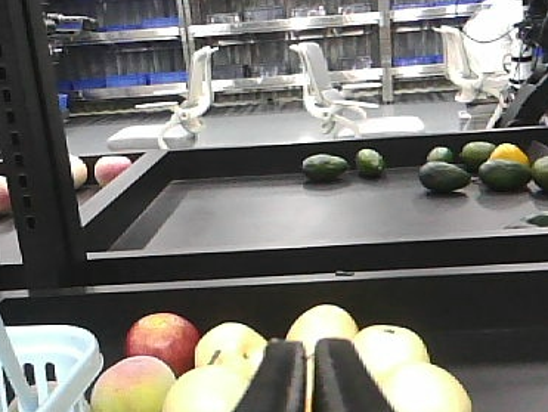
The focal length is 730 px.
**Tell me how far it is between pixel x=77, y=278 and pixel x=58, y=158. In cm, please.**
Estimated: 15.3 cm.

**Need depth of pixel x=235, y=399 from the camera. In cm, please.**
I'd estimate 59.1 cm.

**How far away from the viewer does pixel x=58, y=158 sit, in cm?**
Approximately 88.5 cm.

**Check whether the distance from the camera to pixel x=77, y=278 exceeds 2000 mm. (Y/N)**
N

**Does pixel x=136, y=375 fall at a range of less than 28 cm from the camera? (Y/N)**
N

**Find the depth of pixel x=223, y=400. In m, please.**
It's about 0.587 m away.

